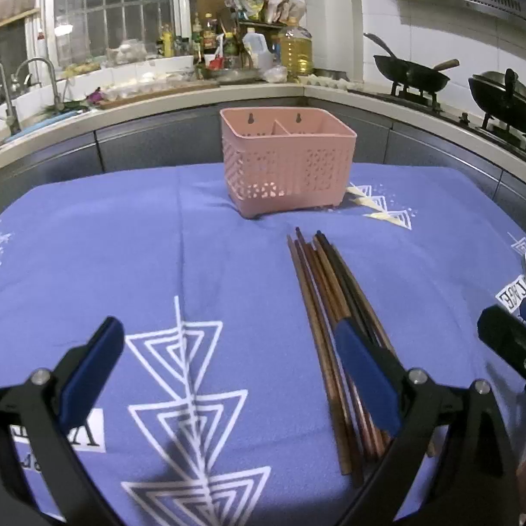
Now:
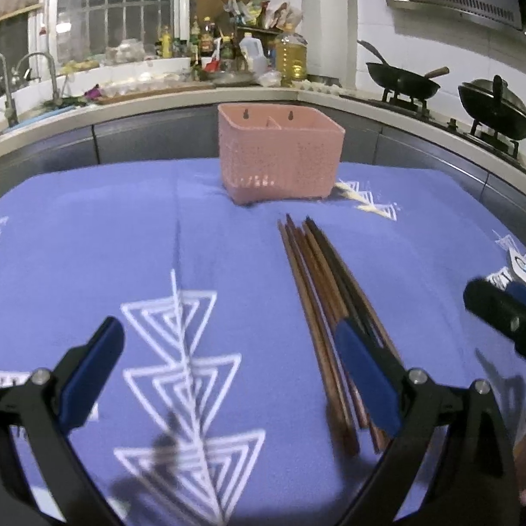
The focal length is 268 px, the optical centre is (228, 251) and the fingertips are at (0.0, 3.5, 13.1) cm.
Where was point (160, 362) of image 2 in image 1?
[165, 398]
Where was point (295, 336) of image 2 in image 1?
[304, 365]
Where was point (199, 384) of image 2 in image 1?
[204, 421]
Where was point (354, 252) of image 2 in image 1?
[366, 267]
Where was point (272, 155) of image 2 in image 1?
[280, 163]
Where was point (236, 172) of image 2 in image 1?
[242, 183]
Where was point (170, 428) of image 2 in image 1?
[175, 464]
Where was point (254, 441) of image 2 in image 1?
[259, 475]
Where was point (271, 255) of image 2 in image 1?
[280, 275]
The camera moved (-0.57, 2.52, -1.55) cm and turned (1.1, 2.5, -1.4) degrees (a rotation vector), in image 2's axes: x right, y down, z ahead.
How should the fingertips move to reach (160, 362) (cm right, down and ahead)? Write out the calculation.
In image 1: (165, 398)
Lens distortion: too large to triangulate
Depth by eye: about 17.7 cm
Right of the camera: about -4.9 cm
Down from the camera: about 8.1 cm
From the fingertips = (right, down, depth) - fingertips = (-4.9, 8.1, 17.7) - (0.0, 3.5, 13.1) = (-4.9, 4.6, 4.6) cm
Between the fingers? no
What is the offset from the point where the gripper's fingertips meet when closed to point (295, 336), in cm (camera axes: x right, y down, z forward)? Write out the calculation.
In image 1: (304, 365)
Lens distortion: too large to triangulate
Depth by eye: about 19.7 cm
Right of the camera: about 5.2 cm
Down from the camera: about 6.6 cm
From the fingertips = (right, down, depth) - fingertips = (5.2, 6.6, 19.7) - (0.0, 3.5, 13.1) = (5.2, 3.1, 6.6) cm
Between the fingers? no
